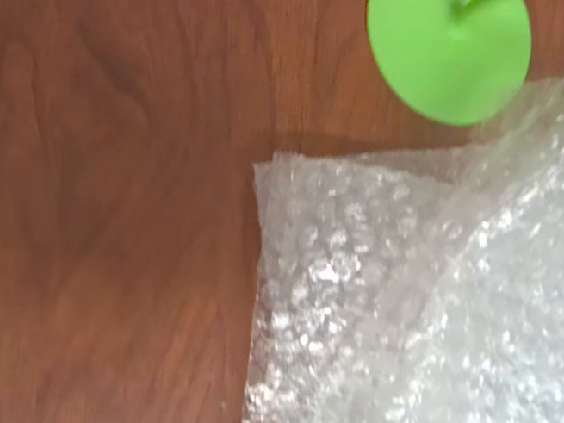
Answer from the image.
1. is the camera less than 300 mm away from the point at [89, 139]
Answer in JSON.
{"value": true}
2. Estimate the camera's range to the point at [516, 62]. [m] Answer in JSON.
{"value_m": 0.232}
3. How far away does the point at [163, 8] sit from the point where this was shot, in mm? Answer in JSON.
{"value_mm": 204}
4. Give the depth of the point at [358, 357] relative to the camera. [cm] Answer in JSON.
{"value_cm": 20.8}
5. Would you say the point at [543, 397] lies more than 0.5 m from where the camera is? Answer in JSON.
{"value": false}
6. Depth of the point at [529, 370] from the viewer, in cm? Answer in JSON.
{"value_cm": 22.2}
